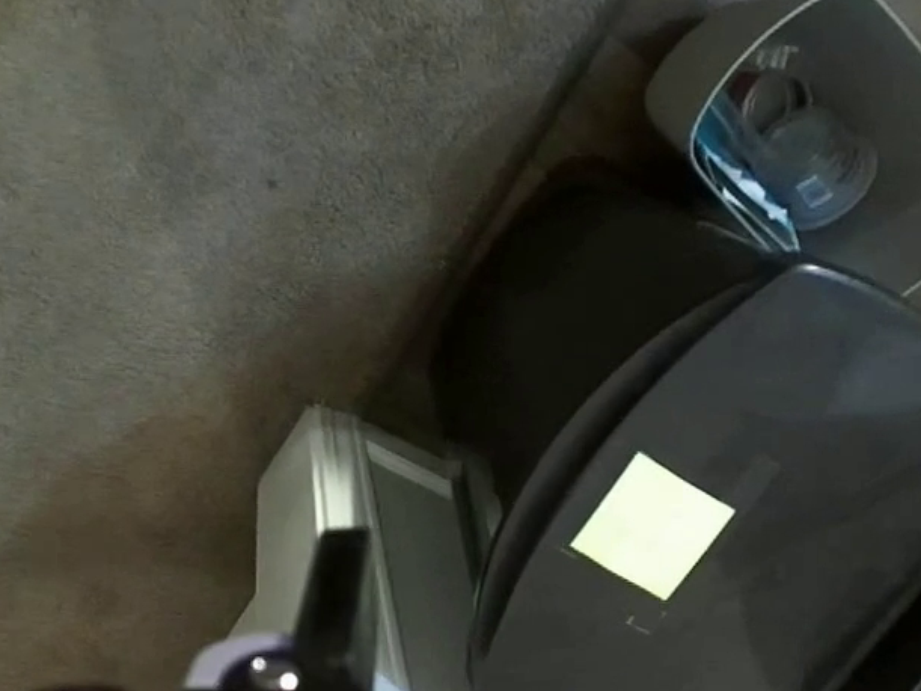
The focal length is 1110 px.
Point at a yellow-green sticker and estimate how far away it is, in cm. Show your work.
Position in the image: (654, 524)
Opposite edges: (618, 576), (685, 481)
Size in the image = √((685 − 618)² + (576 − 481)²) = 116 px
True size ≈ 7.5 cm
Distance = focal length × true size / size in the image = 1110 × 7.5 / 116 = 71.8 cm
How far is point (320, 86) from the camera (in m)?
1.10
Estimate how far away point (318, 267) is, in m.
1.18
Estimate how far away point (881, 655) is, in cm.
82.7
